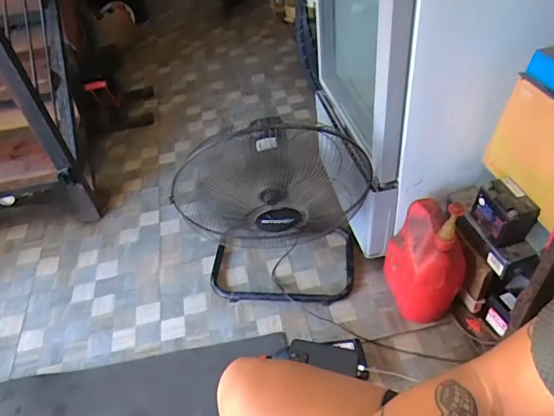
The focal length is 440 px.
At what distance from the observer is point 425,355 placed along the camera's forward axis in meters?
1.12

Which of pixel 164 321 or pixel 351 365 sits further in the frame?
pixel 164 321

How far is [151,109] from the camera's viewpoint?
6.520ft

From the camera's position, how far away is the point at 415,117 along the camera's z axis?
0.92m

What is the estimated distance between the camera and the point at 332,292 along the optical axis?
1267mm

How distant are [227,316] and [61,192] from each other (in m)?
0.86

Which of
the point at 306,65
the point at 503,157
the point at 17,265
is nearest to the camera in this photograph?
the point at 503,157

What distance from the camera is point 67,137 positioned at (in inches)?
56.30

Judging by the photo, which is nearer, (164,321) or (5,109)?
(164,321)

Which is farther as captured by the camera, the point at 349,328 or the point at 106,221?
the point at 106,221

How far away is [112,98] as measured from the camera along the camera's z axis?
179.2 centimetres

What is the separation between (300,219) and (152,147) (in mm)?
1011

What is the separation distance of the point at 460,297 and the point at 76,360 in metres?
1.04

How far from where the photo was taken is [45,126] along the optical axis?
4.191 ft

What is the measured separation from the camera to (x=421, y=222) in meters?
1.04

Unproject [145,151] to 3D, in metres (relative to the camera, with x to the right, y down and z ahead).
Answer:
(-0.552, -0.237, 1.845)

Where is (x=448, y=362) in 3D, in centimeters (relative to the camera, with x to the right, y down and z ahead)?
(43.1, 38.9, 110.8)

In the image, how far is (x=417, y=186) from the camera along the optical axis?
1.16 m

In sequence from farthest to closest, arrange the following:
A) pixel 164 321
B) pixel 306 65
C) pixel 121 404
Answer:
pixel 306 65, pixel 164 321, pixel 121 404

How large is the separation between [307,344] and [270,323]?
0.529ft

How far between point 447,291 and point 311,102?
3.472 ft

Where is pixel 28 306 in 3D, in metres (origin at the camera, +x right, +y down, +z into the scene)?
(-0.747, 0.294, 1.325)

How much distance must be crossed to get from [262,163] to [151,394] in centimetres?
63.2
